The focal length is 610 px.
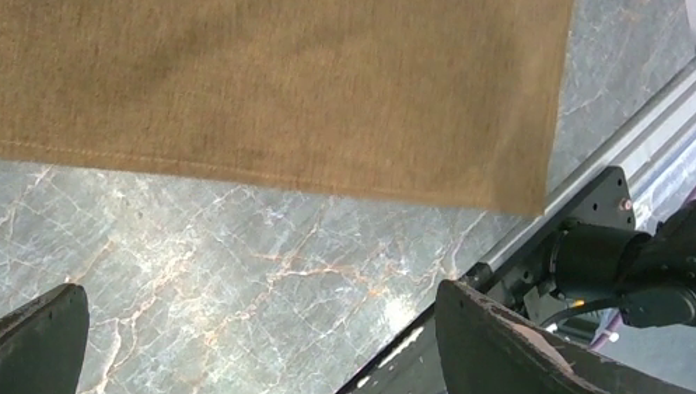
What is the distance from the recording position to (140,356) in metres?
0.32

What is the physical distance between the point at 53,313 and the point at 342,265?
0.940 feet

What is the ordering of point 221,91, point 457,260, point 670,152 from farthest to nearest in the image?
point 670,152, point 457,260, point 221,91

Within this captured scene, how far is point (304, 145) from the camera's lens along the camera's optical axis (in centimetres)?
36.8

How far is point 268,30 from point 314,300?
0.550 feet

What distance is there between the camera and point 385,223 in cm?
41.6

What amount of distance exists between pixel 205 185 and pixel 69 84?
0.293 ft

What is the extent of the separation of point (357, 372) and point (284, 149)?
0.533 feet

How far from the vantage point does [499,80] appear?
1.543ft

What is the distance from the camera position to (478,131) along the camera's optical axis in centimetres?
46.2

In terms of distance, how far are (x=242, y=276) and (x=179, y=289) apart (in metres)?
0.04

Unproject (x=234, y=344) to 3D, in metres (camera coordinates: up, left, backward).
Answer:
(-0.087, 0.068, -0.351)

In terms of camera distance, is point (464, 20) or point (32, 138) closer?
point (32, 138)

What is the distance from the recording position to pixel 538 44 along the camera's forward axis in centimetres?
49.6

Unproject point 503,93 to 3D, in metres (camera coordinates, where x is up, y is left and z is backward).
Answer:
(0.077, -0.114, -0.475)

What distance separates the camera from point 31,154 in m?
0.27

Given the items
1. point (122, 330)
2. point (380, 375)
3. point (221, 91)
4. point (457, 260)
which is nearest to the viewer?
point (122, 330)

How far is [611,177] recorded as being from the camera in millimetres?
561

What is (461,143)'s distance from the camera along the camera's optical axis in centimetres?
45.2

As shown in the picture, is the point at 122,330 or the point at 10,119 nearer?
the point at 10,119

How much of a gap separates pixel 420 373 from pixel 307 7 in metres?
0.27

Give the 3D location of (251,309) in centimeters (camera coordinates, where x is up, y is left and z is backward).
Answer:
(-6.7, 5.9, -35.7)

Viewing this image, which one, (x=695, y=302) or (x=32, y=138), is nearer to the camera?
(x=32, y=138)
